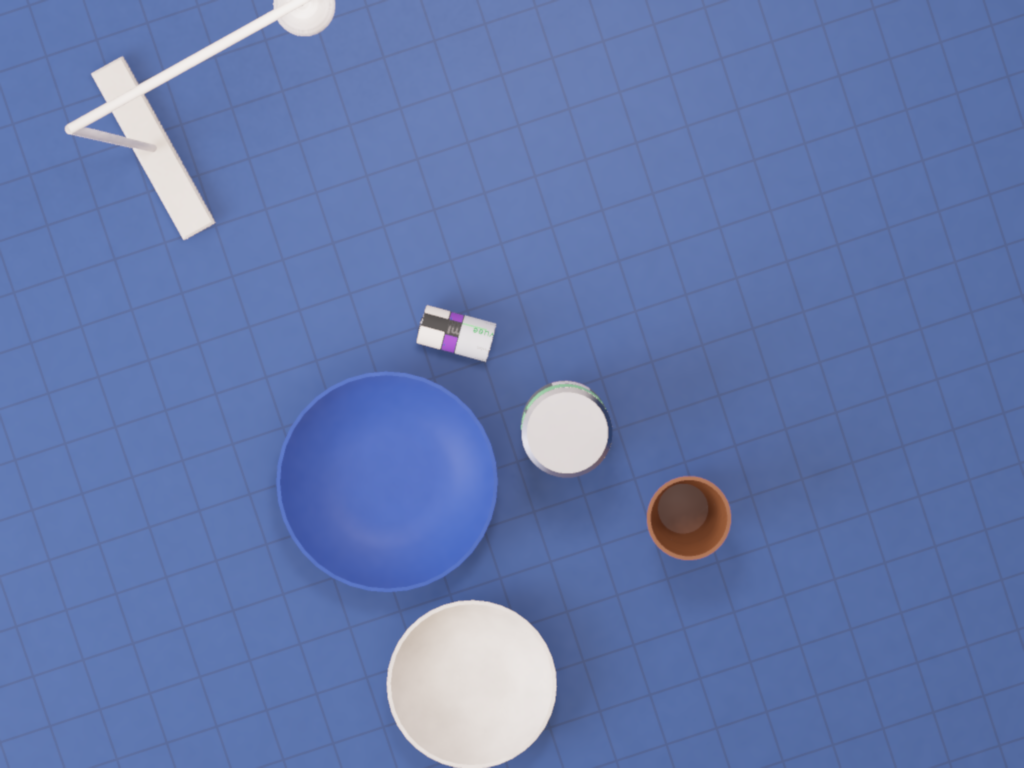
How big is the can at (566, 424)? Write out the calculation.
Actual size ≈ 7.9 cm
Edges: (564, 381), (569, 477)
Apparent size = √((569 - 564)² + (477 - 381)²) = 96 px
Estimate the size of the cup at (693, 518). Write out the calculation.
Actual size ≈ 7.0 cm
Edges: (647, 518), (730, 518)
Apparent size = 730 - 647 = 83 px
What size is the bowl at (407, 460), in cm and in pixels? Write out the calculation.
Actual size ≈ 18.5 cm
Edges: (309, 559), (464, 404)
Apparent size = √((464 - 309)² + (559 - 404)²) = 219 px
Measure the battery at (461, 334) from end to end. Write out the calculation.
Actual size ≈ 6.0 cm
Edges: (420, 323), (490, 342)
Apparent size = √((490 - 420)² + (342 - 323)²) = 73 px
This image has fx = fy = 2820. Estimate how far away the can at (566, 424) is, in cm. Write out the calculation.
Depth = focal length · actual size / apparent size = 2820 · 7.9 / 96 = 232.1 cm
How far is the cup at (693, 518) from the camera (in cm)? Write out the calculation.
Depth = focal length · actual size / apparent size = 2820 · 7.0 / 83 = 237.8 cm
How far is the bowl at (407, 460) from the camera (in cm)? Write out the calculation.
Depth = focal length · actual size / apparent size = 2820 · 18.5 / 219 = 238.2 cm
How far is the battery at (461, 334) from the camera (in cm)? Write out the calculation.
Depth = focal length · actual size / apparent size = 2820 · 6.0 / 73 = 231.8 cm
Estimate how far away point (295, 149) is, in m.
2.394
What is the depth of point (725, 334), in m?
2.402
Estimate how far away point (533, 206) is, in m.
2.396
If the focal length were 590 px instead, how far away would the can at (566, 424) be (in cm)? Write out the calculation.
Depth = focal length · actual size / apparent size = 590 · 7.9 / 96 = 48.6 cm
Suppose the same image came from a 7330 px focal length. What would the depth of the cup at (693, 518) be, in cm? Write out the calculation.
Depth = focal length · actual size / apparent size = 7330 · 7.0 / 83 = 618.2 cm
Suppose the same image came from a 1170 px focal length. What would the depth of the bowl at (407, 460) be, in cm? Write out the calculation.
Depth = focal length · actual size / apparent size = 1170 · 18.5 / 219 = 98.8 cm
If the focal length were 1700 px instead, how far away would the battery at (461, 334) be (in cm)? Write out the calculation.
Depth = focal length · actual size / apparent size = 1700 · 6.0 / 73 = 139.7 cm
